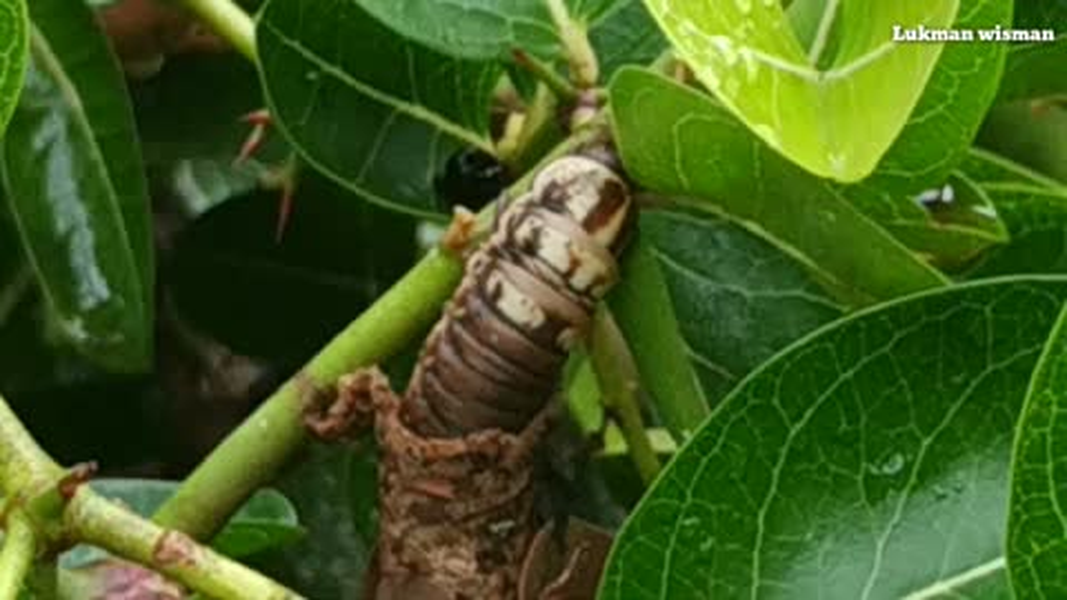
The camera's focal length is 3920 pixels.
**distance from camera to the green stem at (318,374)? Write numbers in words.**
Eleven inches

**What is the depth value of the green leaf at (754,190)? Write numbers in words.**
Ten inches

